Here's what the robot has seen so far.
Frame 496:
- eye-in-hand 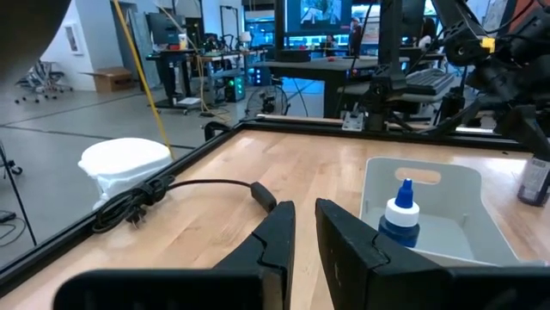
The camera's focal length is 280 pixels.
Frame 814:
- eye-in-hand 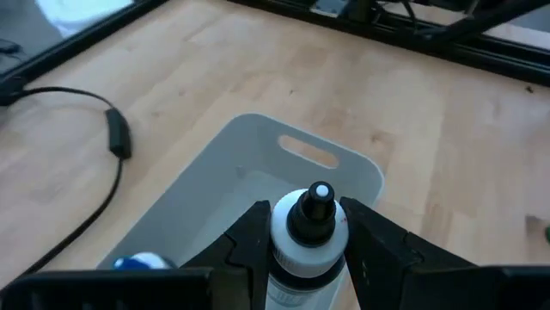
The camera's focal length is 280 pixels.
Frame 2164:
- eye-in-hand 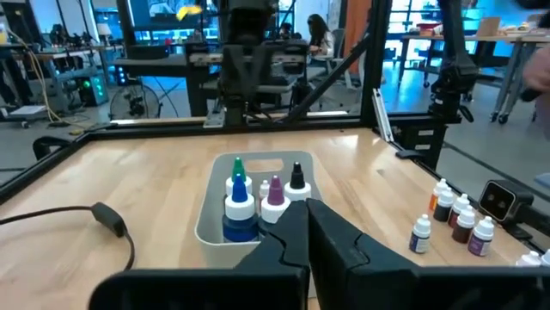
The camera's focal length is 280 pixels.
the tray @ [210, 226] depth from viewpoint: 0.29 meters
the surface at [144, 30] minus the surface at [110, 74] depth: -3.12 meters
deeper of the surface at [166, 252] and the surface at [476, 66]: the surface at [476, 66]
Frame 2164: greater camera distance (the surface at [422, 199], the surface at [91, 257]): the surface at [422, 199]
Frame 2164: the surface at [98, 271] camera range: 0.31 meters
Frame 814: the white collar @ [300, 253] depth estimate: 0.09 meters
